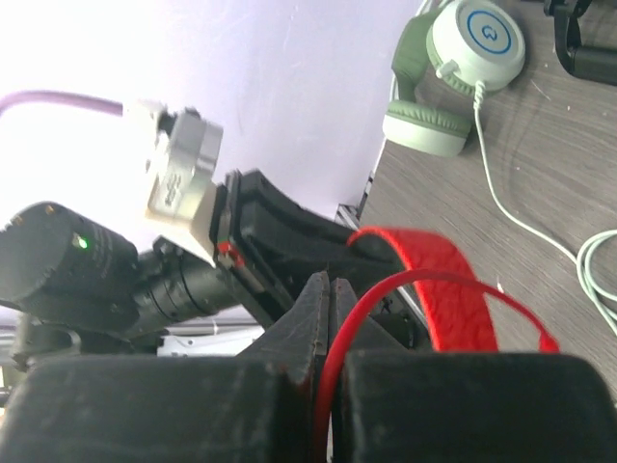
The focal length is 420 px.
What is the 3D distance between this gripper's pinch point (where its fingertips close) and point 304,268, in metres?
0.112

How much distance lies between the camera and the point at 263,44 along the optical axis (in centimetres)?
62.5

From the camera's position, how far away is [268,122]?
2.260 feet

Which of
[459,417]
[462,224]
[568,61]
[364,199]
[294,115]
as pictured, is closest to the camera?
[459,417]

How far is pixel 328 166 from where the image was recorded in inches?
30.00

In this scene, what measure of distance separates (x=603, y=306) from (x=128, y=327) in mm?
357

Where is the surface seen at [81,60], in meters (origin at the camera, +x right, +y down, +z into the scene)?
(-0.299, -0.226, 0.572)

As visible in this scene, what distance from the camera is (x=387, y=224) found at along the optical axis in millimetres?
650

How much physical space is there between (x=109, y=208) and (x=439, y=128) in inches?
20.72

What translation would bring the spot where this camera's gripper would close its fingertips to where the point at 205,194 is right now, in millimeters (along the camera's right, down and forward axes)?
(-64, -41, 88)

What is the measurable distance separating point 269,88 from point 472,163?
343mm

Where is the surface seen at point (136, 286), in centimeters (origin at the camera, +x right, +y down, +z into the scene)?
(-10.8, 3.5, 26.9)

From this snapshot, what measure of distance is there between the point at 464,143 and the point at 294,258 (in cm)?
31.0

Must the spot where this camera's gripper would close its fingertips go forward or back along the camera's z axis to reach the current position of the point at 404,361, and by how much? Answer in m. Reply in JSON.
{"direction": "back", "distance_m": 0.115}

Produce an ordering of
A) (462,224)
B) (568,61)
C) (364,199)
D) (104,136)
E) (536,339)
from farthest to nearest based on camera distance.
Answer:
(364,199), (104,136), (462,224), (536,339), (568,61)

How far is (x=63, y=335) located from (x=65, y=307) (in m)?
0.037

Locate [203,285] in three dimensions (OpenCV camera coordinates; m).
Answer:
(-0.064, 0.034, 0.262)

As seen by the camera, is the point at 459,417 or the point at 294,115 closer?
the point at 459,417

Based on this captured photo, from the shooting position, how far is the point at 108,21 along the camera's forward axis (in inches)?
21.96

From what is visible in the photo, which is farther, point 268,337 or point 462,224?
point 462,224

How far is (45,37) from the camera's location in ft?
1.798

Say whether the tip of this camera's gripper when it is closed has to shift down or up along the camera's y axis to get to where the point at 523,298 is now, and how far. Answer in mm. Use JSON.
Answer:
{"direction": "down", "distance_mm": 47}

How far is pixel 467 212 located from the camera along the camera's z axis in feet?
1.588

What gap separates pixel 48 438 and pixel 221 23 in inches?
25.59

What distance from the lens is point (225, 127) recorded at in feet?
2.205

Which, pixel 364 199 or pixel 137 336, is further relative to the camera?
pixel 364 199

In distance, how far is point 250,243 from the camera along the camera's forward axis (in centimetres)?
23.6
